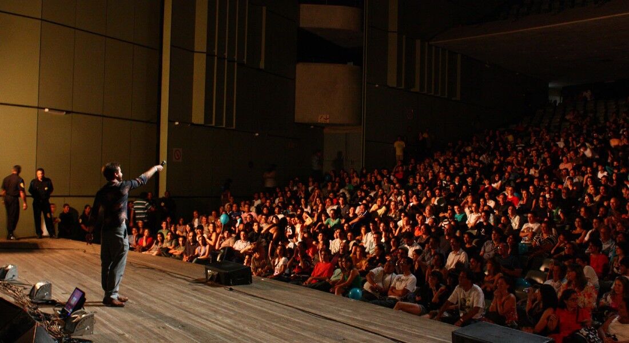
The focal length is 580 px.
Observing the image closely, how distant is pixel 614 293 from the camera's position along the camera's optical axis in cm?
511

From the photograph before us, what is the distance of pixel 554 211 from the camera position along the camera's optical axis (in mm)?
8328

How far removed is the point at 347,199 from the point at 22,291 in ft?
22.8

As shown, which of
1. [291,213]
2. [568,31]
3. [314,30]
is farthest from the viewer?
[314,30]

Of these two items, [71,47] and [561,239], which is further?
[71,47]

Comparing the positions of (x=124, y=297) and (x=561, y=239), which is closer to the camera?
(x=124, y=297)

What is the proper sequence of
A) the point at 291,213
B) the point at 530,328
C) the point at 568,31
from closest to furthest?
the point at 530,328 → the point at 291,213 → the point at 568,31

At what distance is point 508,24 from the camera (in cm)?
1396

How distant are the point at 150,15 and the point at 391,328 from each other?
10495 millimetres

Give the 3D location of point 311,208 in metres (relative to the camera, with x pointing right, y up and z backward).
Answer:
(-0.06, -0.74, -11.64)

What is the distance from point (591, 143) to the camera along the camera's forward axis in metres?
11.1

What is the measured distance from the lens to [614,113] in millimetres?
14086

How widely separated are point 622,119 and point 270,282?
33.8 feet

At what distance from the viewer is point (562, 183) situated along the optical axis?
930 centimetres

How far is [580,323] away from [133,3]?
36.3 ft

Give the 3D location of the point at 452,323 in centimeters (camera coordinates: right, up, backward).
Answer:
(131, -144, -550)

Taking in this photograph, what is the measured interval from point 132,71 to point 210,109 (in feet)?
6.13

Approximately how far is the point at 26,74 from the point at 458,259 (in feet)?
27.9

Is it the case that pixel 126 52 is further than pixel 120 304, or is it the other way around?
pixel 126 52

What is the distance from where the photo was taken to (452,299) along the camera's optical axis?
18.8ft

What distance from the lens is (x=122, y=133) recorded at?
40.7 feet

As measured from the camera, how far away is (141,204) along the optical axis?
1192 cm

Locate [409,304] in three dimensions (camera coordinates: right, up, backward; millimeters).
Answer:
(971, -1361, -5906)
